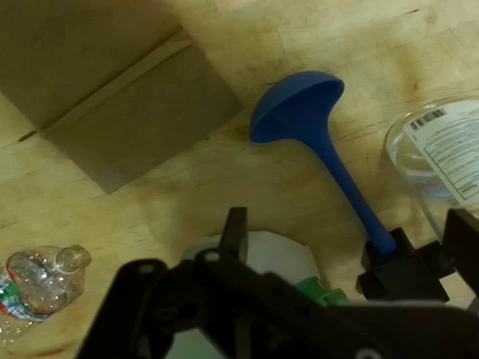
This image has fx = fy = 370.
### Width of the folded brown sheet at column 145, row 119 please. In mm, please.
Around 75 mm.

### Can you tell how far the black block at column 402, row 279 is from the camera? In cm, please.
Around 37.4 cm.

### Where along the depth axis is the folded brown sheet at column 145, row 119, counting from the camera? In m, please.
Around 0.329 m.

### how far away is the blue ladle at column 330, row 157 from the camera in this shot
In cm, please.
Around 33.6 cm.

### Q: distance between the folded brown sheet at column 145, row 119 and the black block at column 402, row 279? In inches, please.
Around 11.6 in.

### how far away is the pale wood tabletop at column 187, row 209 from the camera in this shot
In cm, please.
Around 38.4 cm.

